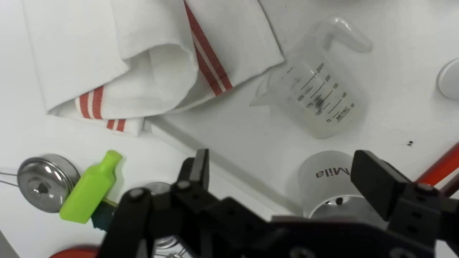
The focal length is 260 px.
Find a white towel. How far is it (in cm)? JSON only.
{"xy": [169, 37], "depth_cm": 22.9}
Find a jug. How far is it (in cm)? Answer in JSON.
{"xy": [306, 89], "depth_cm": 24.3}
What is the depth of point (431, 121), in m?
0.31
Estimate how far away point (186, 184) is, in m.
0.11
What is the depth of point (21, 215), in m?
0.47
